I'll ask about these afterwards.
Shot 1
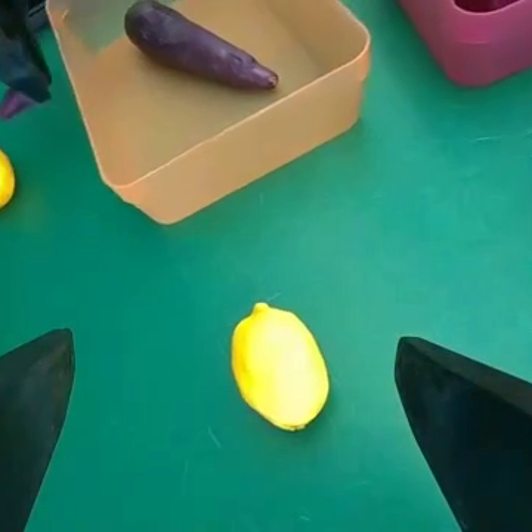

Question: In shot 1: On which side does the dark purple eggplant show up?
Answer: Left.

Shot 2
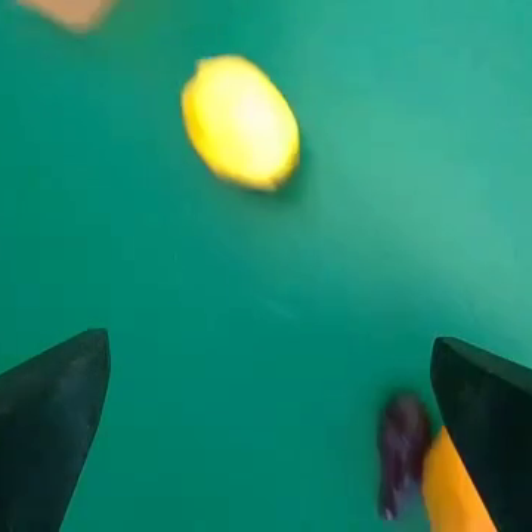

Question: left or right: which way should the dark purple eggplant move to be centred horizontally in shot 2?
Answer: Left.

